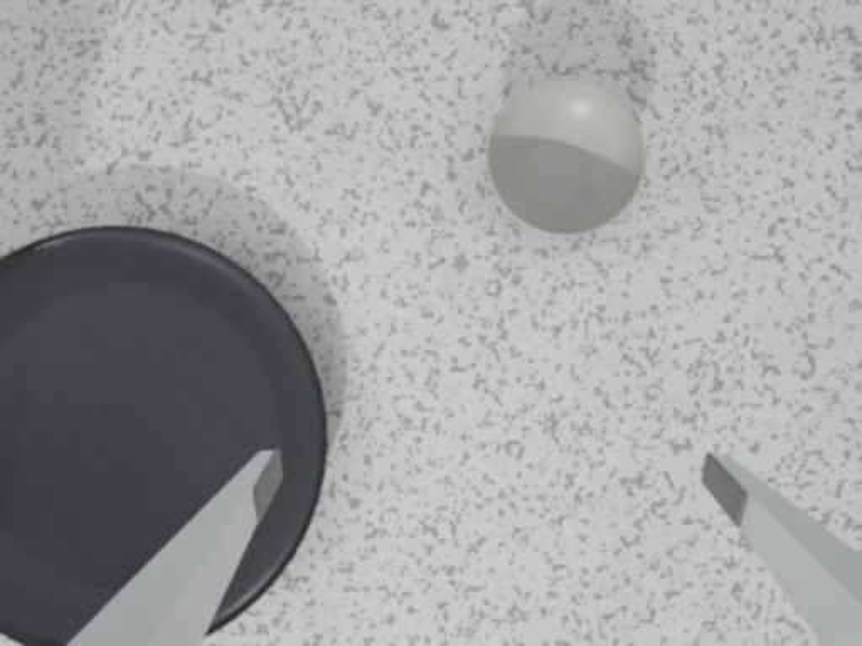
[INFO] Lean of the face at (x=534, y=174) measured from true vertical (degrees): 90
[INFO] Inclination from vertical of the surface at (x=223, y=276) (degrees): 68
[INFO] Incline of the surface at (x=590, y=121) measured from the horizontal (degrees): 42
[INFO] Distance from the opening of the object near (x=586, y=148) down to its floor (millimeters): 29
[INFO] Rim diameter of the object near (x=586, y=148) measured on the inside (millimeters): 91
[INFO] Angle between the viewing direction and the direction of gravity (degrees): 2
